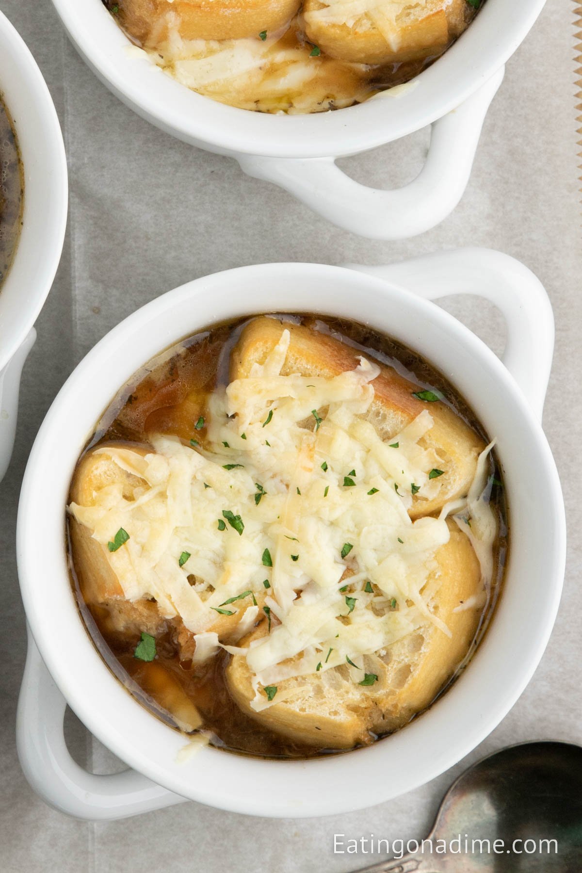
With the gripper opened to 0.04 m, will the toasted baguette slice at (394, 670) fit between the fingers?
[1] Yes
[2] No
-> [2]
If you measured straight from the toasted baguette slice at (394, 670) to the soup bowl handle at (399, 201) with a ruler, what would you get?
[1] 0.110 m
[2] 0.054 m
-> [1]
